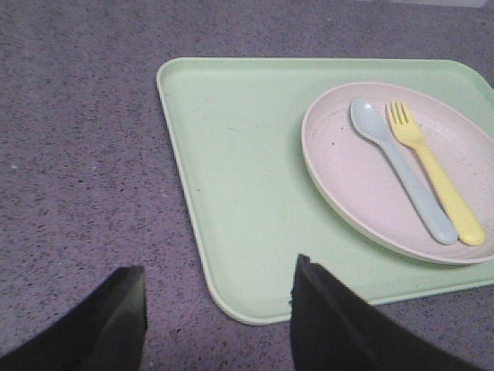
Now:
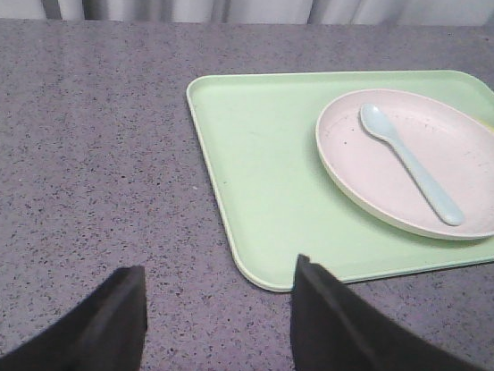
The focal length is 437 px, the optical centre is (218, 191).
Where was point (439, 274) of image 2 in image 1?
[430, 300]
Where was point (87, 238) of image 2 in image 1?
[35, 258]
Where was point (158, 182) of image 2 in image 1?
[122, 188]
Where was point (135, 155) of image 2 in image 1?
[95, 153]
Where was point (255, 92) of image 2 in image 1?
[236, 79]
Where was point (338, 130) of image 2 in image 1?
[325, 128]
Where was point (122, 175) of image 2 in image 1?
[80, 179]
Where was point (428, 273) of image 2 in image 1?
[419, 299]
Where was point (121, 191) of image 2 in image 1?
[77, 199]
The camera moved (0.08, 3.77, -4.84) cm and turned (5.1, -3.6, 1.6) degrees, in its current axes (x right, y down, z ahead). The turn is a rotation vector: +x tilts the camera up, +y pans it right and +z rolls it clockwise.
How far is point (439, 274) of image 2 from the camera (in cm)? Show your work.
In image 1: (430, 300)
Lens distortion: small
Corrected for the turn = (430, 300) rotated by (-5.1, 3.6, -1.6) degrees = (475, 340)
Parallax in y = 340 - 274 = 66 px
Pixels from centre = 340 - 191 = 149 px
Depth = (focal length · move down - pixels from centre · move ahead) / parallax = (437 · 3.77 - 149 · (-4.84)) / 66 = (1647.49 - (-721.16)) / 66 = 2368.65 / 66 = 35.9 cm
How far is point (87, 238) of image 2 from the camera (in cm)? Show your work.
In image 1: (35, 258)
Lens distortion: small
Corrected for the turn = (35, 258) rotated by (-5.1, 3.6, -1.6) degrees = (66, 301)
Parallax in y = 301 - 238 = 63 px
Pixels from centre = 301 - 191 = 110 px
Depth = (focal length · move down - pixels from centre · move ahead) / parallax = (437 · 3.77 - 110 · (-4.84)) / 63 = (1647.49 - (-532.4)) / 63 = 2179.89 / 63 = 34.6 cm
